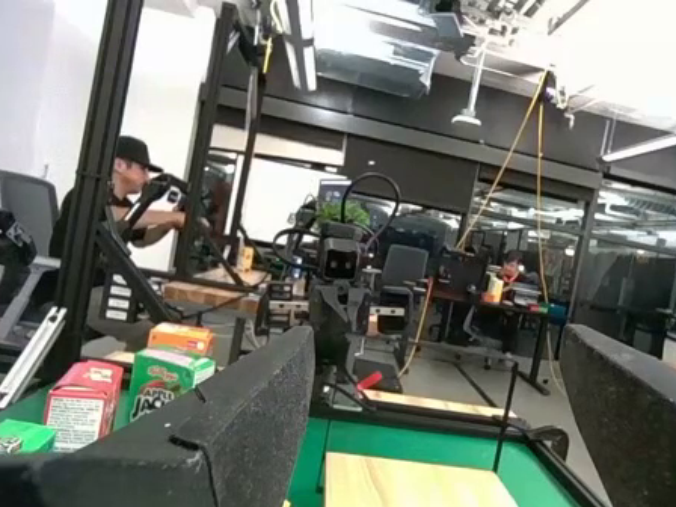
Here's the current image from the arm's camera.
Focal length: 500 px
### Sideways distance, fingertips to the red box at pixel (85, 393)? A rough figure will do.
left 261 millimetres

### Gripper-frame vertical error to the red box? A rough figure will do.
down 169 millimetres

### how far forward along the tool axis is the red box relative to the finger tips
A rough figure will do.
about 230 millimetres

